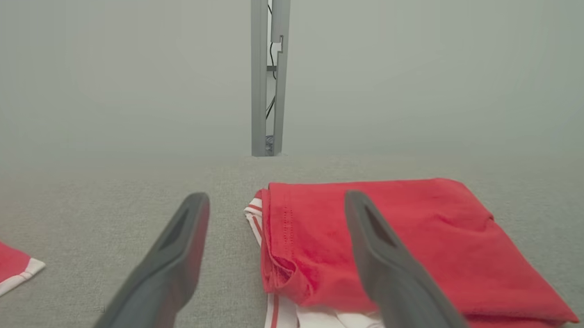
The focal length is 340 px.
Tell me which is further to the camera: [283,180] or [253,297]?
[283,180]

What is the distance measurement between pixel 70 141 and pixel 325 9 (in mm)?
593

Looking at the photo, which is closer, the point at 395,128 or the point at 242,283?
the point at 242,283

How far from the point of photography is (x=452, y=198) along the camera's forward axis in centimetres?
28.7

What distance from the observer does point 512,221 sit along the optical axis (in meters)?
0.35

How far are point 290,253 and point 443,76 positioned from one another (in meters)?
0.68

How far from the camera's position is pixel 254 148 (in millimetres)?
789

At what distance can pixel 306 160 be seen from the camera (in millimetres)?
483

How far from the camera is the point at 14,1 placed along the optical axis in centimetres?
58.0

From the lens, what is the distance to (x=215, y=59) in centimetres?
68.3

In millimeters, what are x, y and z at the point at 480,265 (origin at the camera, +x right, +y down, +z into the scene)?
(134, 73, 243)

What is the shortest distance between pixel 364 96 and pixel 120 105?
520 millimetres

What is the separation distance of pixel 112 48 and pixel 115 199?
1.348 ft

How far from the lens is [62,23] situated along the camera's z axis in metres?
0.61

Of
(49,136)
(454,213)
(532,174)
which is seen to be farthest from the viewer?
(49,136)

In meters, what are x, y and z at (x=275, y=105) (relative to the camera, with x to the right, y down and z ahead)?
(-0.037, -0.128, 0.761)

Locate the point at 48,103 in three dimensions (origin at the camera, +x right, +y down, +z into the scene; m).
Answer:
(-0.487, -0.122, 0.663)

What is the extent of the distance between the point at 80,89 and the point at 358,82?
571mm

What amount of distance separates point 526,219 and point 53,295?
43.7 cm

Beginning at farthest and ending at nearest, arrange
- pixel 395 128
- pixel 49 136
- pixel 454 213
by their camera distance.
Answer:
1. pixel 395 128
2. pixel 49 136
3. pixel 454 213

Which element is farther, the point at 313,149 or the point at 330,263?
the point at 313,149

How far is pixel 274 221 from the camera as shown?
0.26 m

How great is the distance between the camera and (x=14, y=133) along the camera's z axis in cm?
67.7
